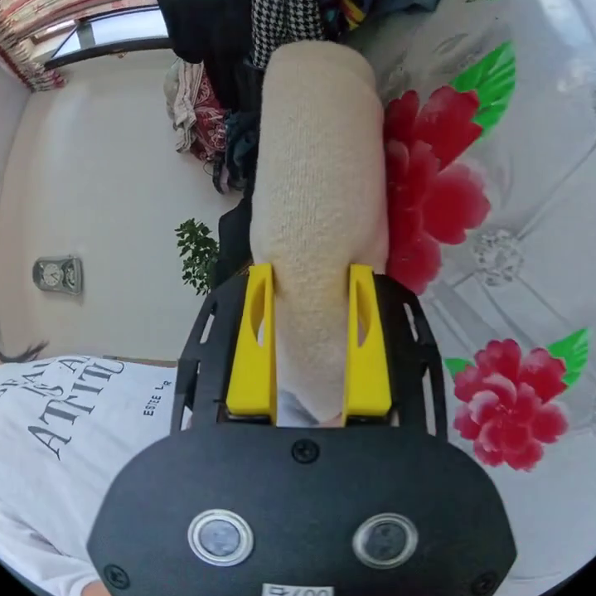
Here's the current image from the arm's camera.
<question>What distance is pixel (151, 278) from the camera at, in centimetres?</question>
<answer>185.6</answer>
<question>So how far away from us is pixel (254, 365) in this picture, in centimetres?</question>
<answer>7.4</answer>
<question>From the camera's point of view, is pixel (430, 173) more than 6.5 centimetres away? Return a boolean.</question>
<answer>true</answer>
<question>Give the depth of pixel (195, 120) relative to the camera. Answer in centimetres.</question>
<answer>125.4</answer>
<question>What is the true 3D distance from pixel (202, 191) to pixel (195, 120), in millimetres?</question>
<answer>672</answer>
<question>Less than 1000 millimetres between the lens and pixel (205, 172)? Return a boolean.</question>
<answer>false</answer>
